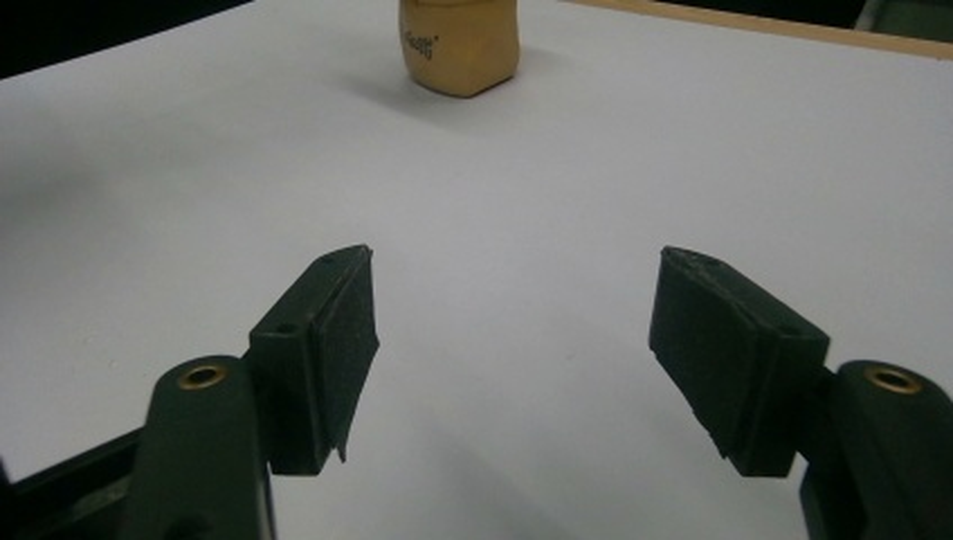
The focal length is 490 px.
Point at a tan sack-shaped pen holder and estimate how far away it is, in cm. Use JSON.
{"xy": [457, 32], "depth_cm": 29.4}
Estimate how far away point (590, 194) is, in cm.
23.5
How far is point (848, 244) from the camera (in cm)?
19.5
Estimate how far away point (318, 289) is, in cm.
8.3
